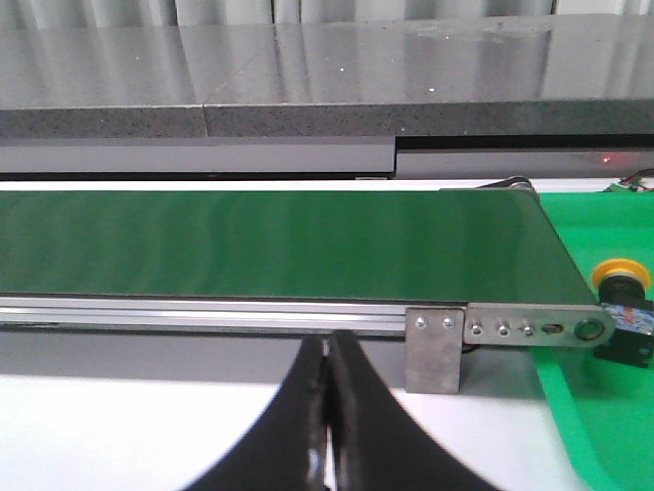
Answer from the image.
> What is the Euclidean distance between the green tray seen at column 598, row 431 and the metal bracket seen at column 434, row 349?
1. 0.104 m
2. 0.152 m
1
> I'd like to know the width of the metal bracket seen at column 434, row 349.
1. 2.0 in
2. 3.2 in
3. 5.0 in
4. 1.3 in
4
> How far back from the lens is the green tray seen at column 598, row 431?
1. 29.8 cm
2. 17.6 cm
1
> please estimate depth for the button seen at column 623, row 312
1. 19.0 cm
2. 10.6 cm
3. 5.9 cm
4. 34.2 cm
4
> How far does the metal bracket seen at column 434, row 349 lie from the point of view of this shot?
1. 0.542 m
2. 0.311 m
2
